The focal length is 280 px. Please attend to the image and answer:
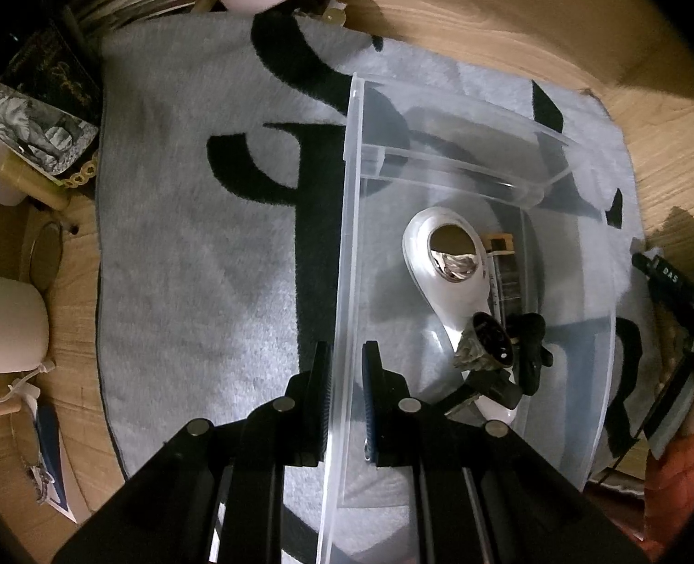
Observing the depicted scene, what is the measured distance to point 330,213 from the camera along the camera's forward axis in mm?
175

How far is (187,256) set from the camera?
0.531 ft

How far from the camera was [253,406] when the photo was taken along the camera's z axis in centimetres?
15.4

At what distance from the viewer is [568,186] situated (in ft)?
0.664

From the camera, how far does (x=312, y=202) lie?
0.175 m

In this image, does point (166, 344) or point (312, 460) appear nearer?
point (312, 460)

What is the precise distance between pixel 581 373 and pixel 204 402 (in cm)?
30.1

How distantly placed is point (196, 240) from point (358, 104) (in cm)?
12.8

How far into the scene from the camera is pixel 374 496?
0.152 m

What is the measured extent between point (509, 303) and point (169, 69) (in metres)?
0.274

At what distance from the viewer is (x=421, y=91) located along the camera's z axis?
11.3 cm

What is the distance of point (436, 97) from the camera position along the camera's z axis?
11.4 centimetres

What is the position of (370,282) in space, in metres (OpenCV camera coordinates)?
(0.014, 0.001, 0.171)

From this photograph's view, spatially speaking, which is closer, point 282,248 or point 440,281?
point 440,281

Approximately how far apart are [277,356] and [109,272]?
14.4 cm

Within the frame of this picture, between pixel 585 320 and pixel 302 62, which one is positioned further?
pixel 585 320

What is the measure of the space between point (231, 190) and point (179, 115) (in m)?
0.073

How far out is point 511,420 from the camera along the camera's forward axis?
0.148 meters

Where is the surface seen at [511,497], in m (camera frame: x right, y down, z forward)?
(0.036, 0.047, 0.040)

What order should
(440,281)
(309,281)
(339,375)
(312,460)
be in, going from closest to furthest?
1. (312,460)
2. (339,375)
3. (440,281)
4. (309,281)

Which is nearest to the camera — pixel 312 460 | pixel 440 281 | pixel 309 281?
pixel 312 460

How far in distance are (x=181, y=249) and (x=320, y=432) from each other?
0.148 m

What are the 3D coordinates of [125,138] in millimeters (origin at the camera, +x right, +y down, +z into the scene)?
(-144, -92, 123)
